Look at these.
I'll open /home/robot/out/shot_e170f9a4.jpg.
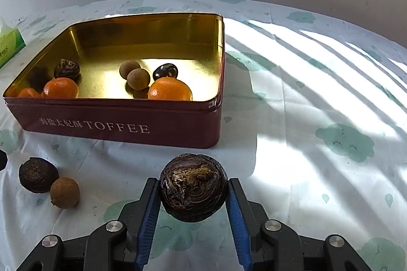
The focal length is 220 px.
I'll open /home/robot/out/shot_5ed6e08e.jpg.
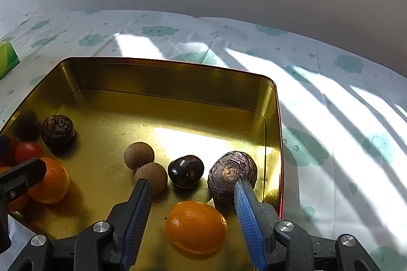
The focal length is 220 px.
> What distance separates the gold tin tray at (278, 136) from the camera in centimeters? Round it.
~15 centimeters
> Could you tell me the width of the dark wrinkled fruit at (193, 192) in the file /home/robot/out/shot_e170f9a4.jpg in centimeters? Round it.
~4 centimeters
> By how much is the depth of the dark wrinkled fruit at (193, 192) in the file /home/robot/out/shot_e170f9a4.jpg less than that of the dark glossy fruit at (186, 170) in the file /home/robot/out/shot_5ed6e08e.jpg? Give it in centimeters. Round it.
5 centimeters
